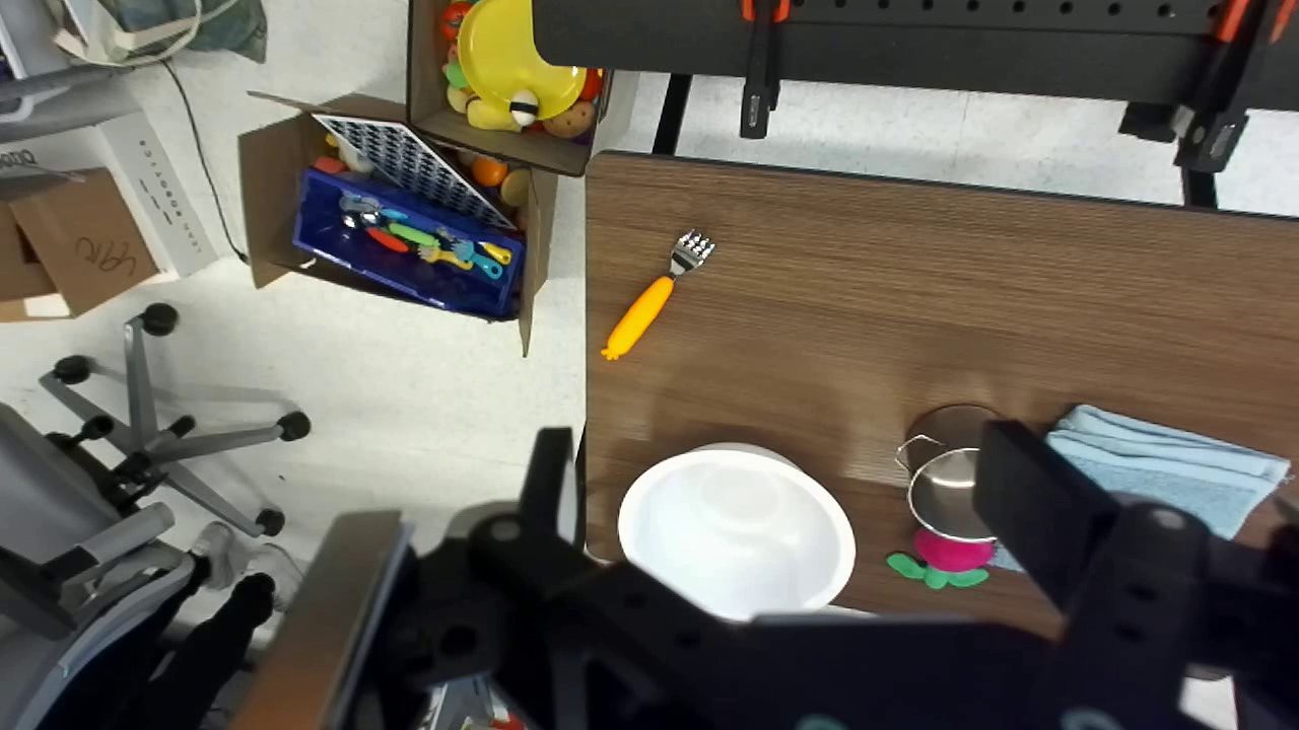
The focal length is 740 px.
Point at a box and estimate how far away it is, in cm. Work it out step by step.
Position in the image: (74, 251)
Endpoints: (66, 176), (80, 314)
Size in pixels = sqrt((80 - 66)^2 + (314 - 176)^2) = 139 px
Physical size: about 26.5 cm
Depth = focal length * physical size / size in pixels = 740 * 26.5 / 139 = 141.1 cm
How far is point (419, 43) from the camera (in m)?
1.102
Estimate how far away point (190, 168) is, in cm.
160.0
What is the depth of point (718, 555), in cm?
76.9
